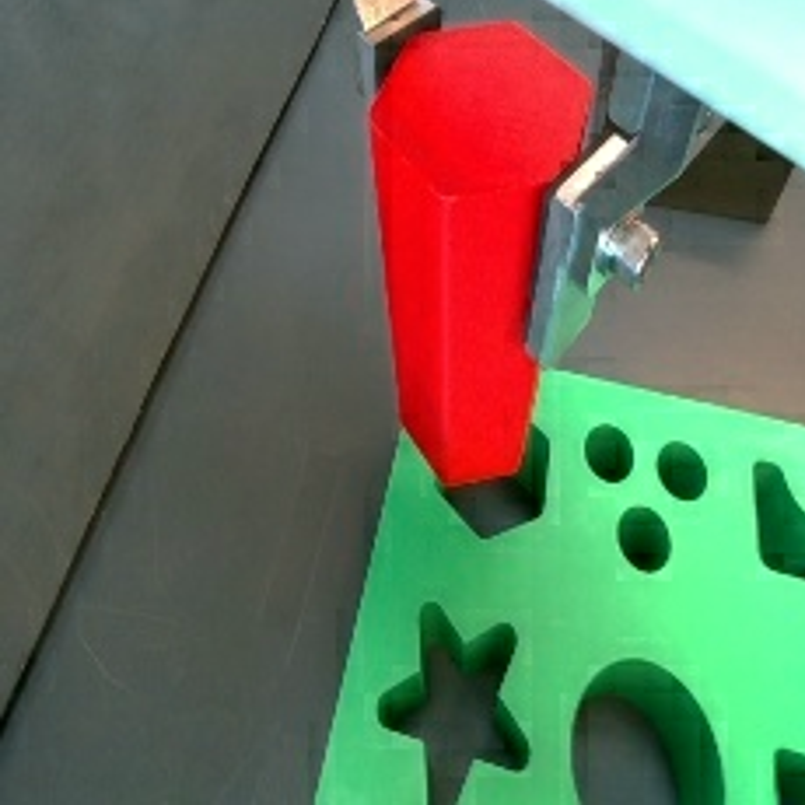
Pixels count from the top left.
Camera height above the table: 26.5 centimetres
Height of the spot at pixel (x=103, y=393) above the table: 2.1 centimetres
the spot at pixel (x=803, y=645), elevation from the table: 4.7 centimetres
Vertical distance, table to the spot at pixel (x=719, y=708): 4.7 centimetres
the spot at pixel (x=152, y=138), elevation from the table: 5.4 centimetres
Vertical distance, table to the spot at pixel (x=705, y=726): 4.4 centimetres
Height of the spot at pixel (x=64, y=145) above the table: 8.1 centimetres
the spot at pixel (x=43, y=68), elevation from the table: 10.3 centimetres
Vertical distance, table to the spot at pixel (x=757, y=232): 0.0 centimetres
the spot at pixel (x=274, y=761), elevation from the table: 0.0 centimetres
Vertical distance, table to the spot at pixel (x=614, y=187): 19.2 centimetres
